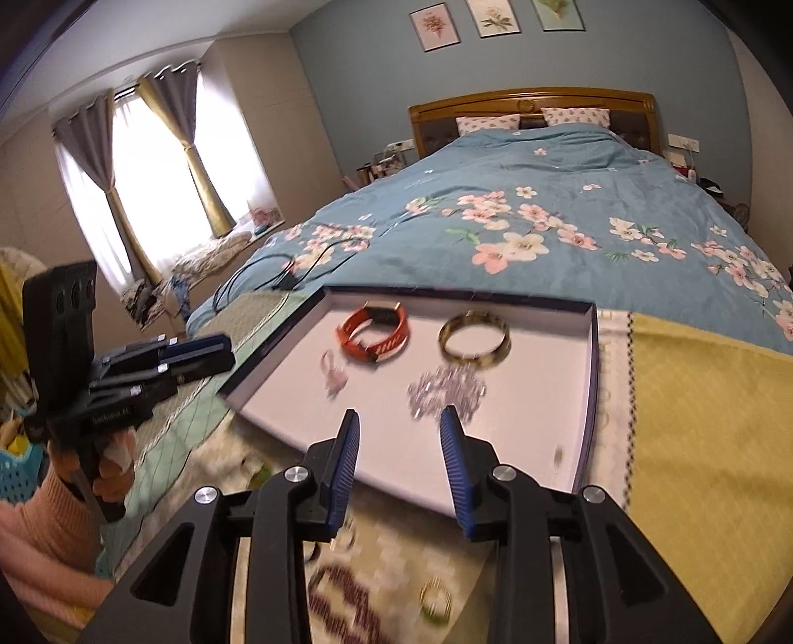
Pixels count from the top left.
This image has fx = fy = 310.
Measured across, the orange watch near [384, 314] comes to 2.7 inches.
Going straight from the orange watch near [384, 314] to the tray near [535, 412] covers 6.7 inches.
The distance from the camera to the orange watch near [384, 314] is 11.8 inches.
